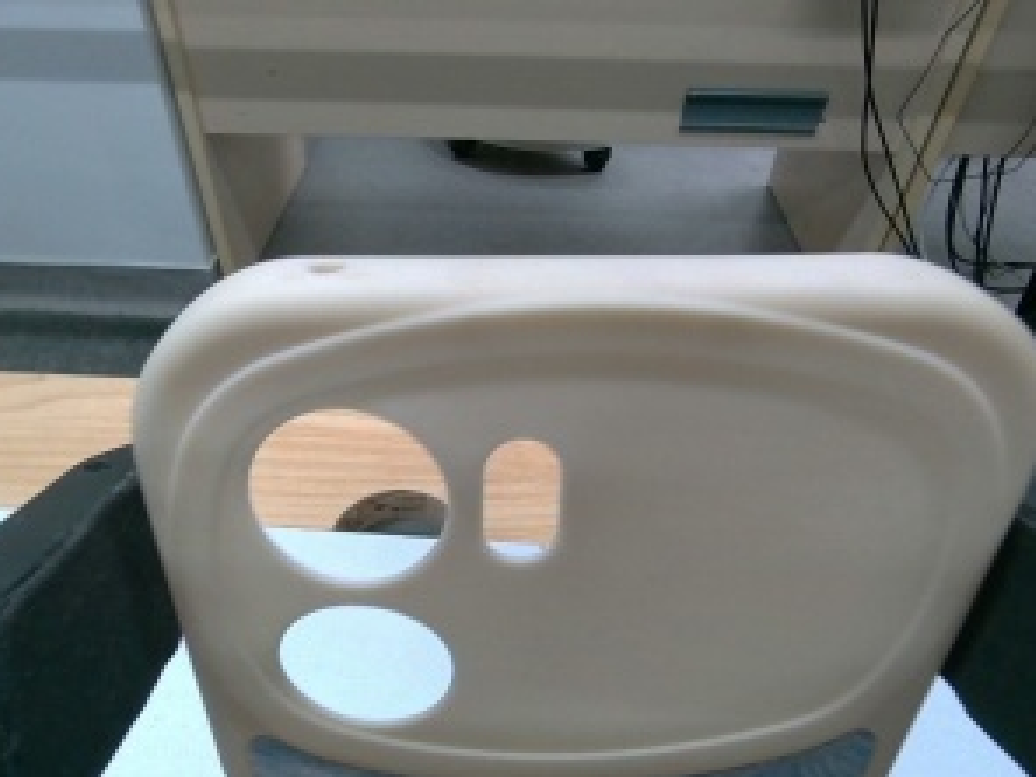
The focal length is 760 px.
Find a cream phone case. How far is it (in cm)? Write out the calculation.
Pixel: (603, 526)
Endpoints: (159, 547), (995, 547)
Size in pixels = 995 − 159 = 836 px
Actual size ≈ 8.3 cm
Distance = focal length × actual size / size in pixels = 760 × 8.3 / 836 = 7.5 cm
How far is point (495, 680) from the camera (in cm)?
8.1
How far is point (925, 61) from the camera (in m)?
1.096
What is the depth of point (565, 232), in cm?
167.7
